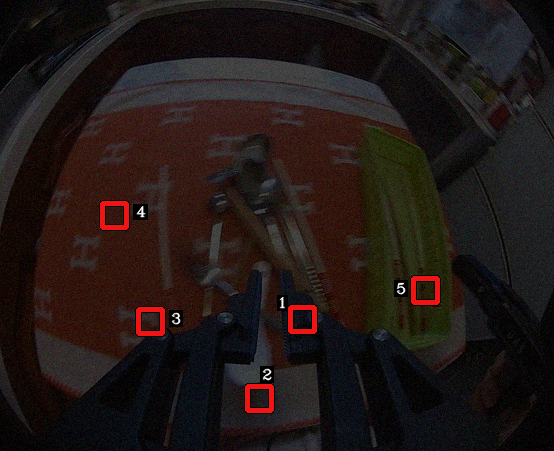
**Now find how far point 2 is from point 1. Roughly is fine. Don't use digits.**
sixteen centimetres

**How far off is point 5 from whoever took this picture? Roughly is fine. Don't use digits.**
twenty-two centimetres

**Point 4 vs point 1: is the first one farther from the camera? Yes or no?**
yes

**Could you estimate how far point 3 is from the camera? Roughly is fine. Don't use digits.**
seventeen centimetres

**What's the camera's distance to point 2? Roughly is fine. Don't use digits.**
sixteen centimetres

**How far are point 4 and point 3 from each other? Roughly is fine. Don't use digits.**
thirteen centimetres

